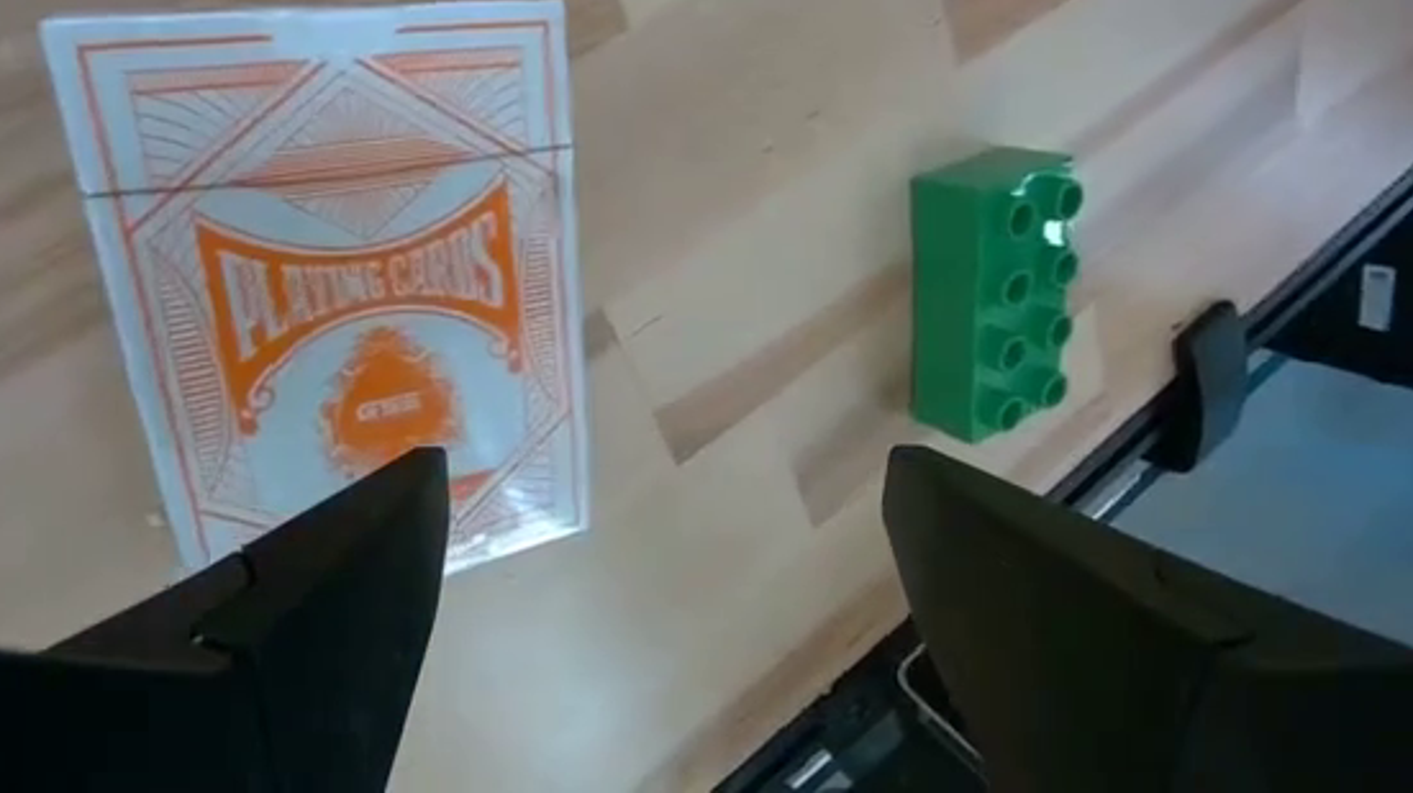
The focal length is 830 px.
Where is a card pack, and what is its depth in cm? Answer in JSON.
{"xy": [334, 278], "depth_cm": 11.8}
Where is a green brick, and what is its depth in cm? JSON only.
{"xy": [998, 291], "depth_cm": 18.7}
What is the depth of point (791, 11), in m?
0.162
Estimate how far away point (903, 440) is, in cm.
21.8
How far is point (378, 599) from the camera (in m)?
0.080
